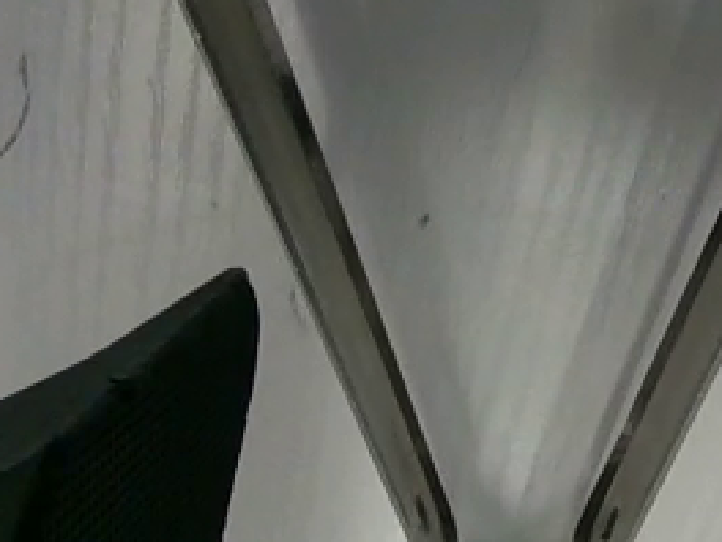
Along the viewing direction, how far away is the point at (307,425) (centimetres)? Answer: 19.8 centimetres.
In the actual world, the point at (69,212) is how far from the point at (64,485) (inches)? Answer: 3.6 inches.
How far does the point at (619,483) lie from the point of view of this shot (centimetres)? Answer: 19.5 centimetres.
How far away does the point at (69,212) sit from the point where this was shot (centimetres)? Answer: 18.0 centimetres.
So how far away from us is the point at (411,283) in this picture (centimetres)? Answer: 17.7 centimetres.
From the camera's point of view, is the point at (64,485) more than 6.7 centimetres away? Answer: Yes.
